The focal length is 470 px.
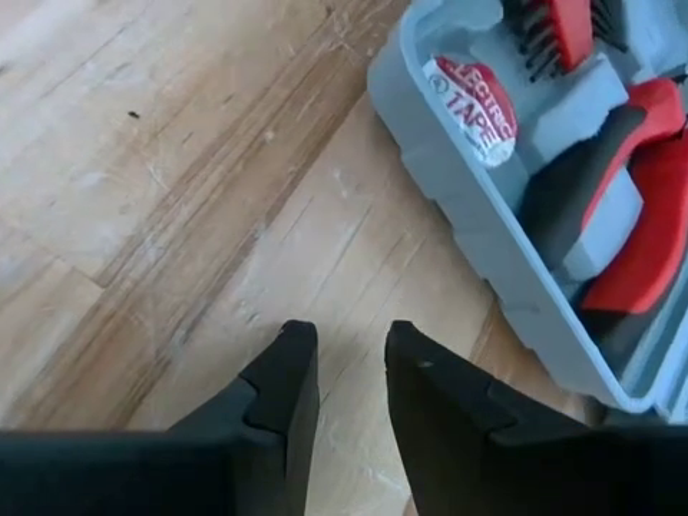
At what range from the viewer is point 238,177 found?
3.91 inches

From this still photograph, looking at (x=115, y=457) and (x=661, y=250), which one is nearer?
(x=115, y=457)

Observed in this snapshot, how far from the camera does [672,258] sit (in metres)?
0.136

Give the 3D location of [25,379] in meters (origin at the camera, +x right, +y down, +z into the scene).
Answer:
(-0.054, 0.021, 0.075)

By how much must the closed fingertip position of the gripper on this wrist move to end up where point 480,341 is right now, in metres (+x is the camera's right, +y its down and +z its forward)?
(0.034, 0.003, 0.019)

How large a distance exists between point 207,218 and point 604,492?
0.079 m

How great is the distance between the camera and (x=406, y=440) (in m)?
0.088

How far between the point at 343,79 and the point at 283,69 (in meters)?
0.017

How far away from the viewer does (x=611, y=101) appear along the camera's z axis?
5.73 inches

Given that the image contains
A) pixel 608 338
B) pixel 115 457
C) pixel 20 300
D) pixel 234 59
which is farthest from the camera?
pixel 608 338

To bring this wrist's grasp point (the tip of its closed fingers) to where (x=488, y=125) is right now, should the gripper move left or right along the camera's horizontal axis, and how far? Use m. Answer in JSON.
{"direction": "right", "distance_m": 0.033}

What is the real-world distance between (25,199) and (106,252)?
0.016 m

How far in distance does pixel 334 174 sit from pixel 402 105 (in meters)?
0.022

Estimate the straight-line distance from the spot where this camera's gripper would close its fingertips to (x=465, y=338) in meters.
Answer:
0.033

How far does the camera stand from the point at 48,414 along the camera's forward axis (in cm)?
7.6

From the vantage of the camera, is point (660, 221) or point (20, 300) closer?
point (20, 300)

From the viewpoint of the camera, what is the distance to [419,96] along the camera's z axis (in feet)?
0.329

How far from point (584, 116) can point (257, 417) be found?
12.9cm

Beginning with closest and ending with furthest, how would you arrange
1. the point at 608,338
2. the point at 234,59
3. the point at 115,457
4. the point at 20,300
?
the point at 115,457
the point at 20,300
the point at 234,59
the point at 608,338

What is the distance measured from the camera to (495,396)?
69 mm

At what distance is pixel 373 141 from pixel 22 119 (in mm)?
76

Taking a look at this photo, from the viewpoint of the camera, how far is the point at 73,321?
0.080 metres

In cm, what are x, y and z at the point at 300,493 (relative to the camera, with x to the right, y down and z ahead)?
(-0.7, 3.9, 7.5)

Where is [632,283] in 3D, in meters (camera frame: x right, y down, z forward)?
(0.081, 0.007, 0.135)

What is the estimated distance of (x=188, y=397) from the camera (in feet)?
0.290

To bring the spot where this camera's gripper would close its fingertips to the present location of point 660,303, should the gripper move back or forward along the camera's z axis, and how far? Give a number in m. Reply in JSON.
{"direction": "forward", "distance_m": 0.027}

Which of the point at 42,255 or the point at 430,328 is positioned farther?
the point at 430,328
